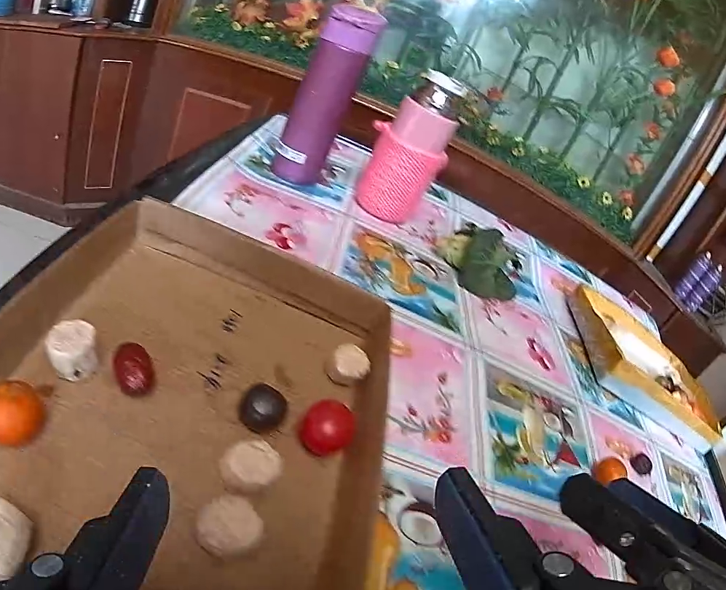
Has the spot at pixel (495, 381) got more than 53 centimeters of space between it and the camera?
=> No
